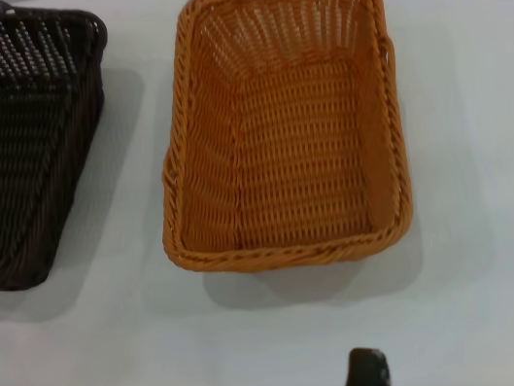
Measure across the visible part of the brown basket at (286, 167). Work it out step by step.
Physical span: about 19.8 cm
Edges: (172, 130), (400, 130)
Span in pixels = 400 - 172 = 228 px
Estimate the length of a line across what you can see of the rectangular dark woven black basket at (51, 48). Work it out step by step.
Physical span: about 26.0 cm
Edges: (53, 10), (53, 262)
Span in pixels = 262 - 10 = 252 px
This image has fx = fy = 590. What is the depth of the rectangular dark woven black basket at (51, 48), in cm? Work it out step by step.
Distance = focal length * physical span / span in pixels = 590 * 26.0 / 252 = 60.9 cm
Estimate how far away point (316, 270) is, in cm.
52.5
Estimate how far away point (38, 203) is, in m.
0.53
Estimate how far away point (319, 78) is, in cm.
61.5
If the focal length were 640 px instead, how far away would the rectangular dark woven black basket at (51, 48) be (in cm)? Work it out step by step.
Distance = focal length * physical span / span in pixels = 640 * 26.0 / 252 = 66.0 cm
